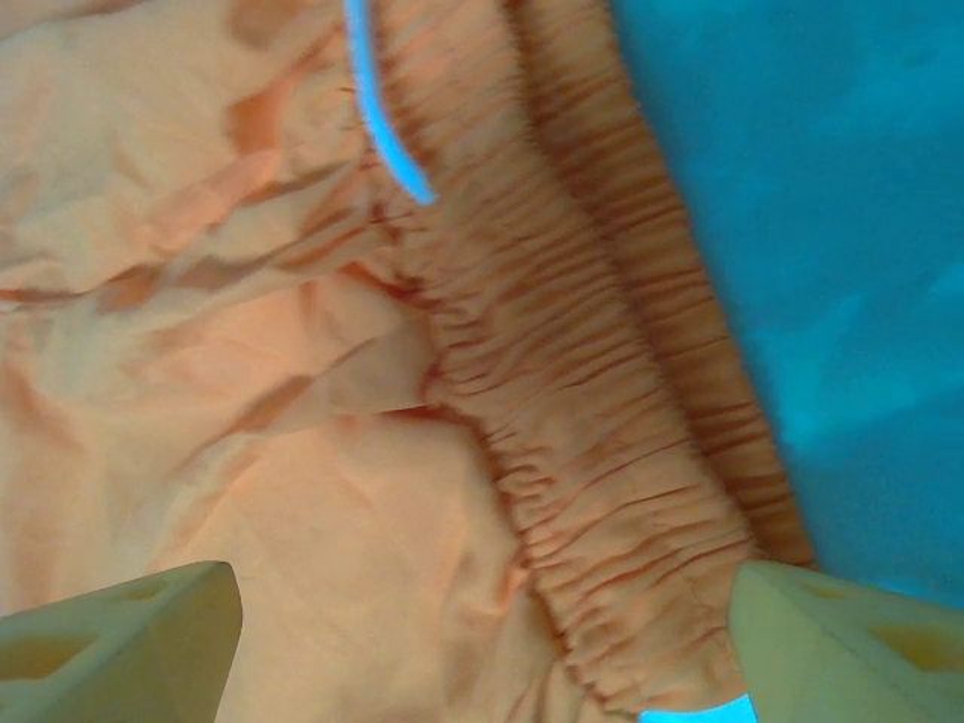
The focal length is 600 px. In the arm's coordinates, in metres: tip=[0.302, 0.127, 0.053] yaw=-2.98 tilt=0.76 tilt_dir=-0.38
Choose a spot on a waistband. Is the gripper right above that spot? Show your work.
Waistband: at (604, 393)
Spot straight below the gripper: (587, 533)
Offset right in the image ≈ 0.003 m
Offset up in the image ≈ 0.029 m
Image right, in the arm's axes = (cos(yaw), sin(yaw)) = (cos(-2.98), sin(-2.98)) = (-0.987, -0.161)
Image up, in the arm's axes = (-sin(yaw), cos(yaw)) = (0.161, -0.987)
Move = offset right × image right + offset up × image up = 0.003 × (-0.987, -0.161) + 0.029 × (0.161, -0.987) = (0.002, -0.029) m
Target = tip + move = (0.302, 0.127) + (0.002, -0.029) = (0.304, 0.098) m
Distance to move = √(0.002² + (-0.029)²) = 0.029 m
Lined up (within 0.02 m)? 0.029 ≥ 0.02, so no
